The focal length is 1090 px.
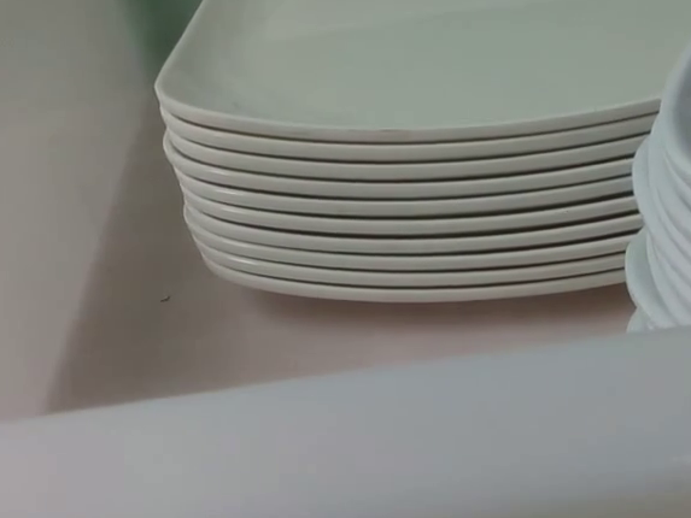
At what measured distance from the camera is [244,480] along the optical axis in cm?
13.9

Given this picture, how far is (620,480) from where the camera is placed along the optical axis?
0.131 m

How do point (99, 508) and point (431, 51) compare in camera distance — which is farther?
point (431, 51)

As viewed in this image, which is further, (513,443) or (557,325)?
(557,325)

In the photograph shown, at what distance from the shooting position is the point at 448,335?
15.25 inches

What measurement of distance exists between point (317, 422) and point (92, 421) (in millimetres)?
31

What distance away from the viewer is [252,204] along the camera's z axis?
0.366m

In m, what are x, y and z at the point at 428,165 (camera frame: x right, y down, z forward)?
(0.026, -0.030, 0.345)

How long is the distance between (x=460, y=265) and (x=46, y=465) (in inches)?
9.06

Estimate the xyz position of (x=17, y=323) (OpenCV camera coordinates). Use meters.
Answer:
(-0.108, 0.021, 0.378)

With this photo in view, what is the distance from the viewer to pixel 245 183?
1.190 feet

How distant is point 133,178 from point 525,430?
15.34 inches

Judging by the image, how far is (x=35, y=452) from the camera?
0.487 feet

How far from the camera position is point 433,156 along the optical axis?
343 millimetres

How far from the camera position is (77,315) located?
1.383ft

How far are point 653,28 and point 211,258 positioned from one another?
19.7cm

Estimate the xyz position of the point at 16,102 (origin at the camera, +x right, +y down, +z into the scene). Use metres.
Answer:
(-0.118, -0.057, 0.409)

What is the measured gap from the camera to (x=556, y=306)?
389 millimetres

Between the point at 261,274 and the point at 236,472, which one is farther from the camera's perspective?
the point at 261,274

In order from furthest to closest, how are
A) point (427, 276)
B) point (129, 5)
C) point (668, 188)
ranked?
point (129, 5) → point (427, 276) → point (668, 188)

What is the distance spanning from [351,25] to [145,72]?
14.1 centimetres

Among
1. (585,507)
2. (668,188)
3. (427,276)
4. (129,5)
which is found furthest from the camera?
(129,5)
